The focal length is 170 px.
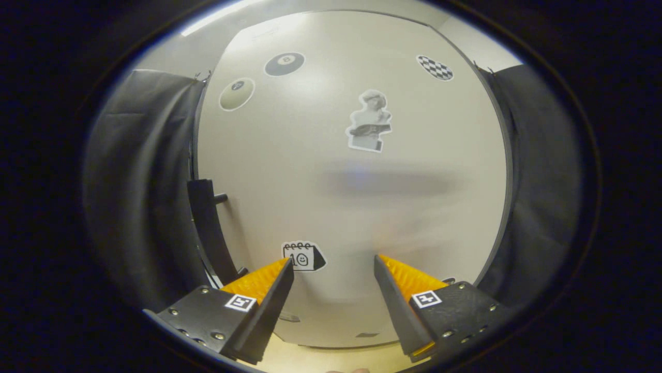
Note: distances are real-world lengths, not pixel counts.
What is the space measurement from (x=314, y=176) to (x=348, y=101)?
9.8 centimetres

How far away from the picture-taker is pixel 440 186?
0.155 metres

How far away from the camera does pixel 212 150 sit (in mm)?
159

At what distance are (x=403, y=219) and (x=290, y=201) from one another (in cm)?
11.2

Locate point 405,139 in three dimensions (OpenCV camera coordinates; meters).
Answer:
(0.070, -0.062, 0.153)

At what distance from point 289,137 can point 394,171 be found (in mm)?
109

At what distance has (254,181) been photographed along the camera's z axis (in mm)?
159

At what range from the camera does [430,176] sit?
154 millimetres

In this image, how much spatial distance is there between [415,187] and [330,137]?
0.100 m

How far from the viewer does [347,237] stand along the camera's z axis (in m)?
0.160

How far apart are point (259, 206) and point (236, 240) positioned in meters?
0.059

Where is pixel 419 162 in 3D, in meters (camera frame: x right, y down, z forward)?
(0.084, -0.036, 0.154)

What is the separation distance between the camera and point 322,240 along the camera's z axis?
0.160m

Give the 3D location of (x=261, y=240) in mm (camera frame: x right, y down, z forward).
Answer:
(-79, 57, 163)

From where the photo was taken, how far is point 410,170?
155mm

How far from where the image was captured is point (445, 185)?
0.507 ft

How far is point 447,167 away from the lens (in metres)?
0.153

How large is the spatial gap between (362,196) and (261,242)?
118 millimetres
